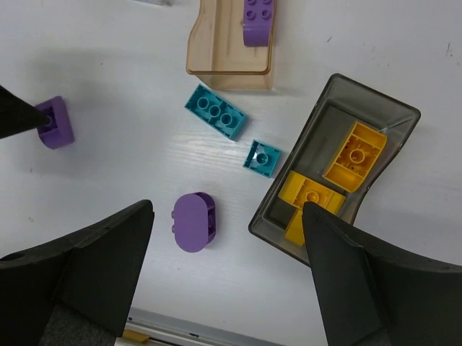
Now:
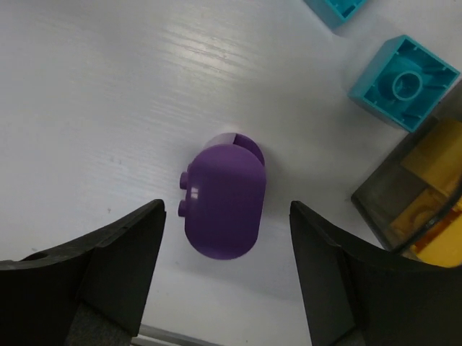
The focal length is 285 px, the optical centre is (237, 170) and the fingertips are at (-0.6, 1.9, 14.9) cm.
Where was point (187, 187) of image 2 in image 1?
[174, 217]
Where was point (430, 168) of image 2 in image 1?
[285, 194]
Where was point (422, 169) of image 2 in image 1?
[282, 195]
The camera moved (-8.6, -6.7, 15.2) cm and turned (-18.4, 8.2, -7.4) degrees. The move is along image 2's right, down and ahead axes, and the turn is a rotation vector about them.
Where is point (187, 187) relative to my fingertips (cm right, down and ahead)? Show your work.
Match in image 1: (174, 217)
Lens distortion: small
Corrected for the turn = (174, 217) rotated by (18.4, -8.2, 7.4) degrees = (129, 113)
Disparity in y = 113 - 187 = -74 px
Pixels from centre = 113 - 170 = -57 px
Depth = (focal length * move down - pixels from centre * move ahead) / disparity = (285 * (-6.7) - (-57) * 15.2) / (-74) = (-1909.5 - (-866.4)) / (-74) = -1043.1 / (-74) = 14.1 cm
Right of the camera = (x - centre x) * depth / focal length = (187 - 237) * 14.1 / 285 = -2.5 cm
Down from the camera = (y - centre y) * depth / focal length = (187 - 170) * 14.1 / 285 = 0.8 cm
From the fingertips = (right, down, depth) - fingertips = (-2.5, 0.8, 14.1) - (-0.6, 1.9, 14.9) = (-1.9, -1.1, -0.8) cm
Would the fingertips close on that exact spot? maybe
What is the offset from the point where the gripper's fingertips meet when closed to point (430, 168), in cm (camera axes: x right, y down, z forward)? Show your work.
Match in image 1: (285, 194)
Lens distortion: small
Corrected for the turn = (285, 194) rotated by (18.4, -8.2, 7.4) degrees = (247, 105)
Disparity in x = 247 - 430 = -183 px
Pixels from centre = 247 - 237 = 10 px
Depth = (focal length * move right - pixels from centre * move ahead) / disparity = (285 * (-8.6) - 10 * 15.2) / (-183) = (-2451 - 152) / (-183) = -2603 / (-183) = 14.2 cm
Right of the camera ≈ 9.8 cm
Down from the camera ≈ -0.1 cm
From the fingertips = (right, down, depth) - fingertips = (9.8, -0.1, 14.2) - (-0.6, 1.9, 14.9) = (10.4, -2.0, -0.7) cm
Would the fingertips close on that exact spot? no
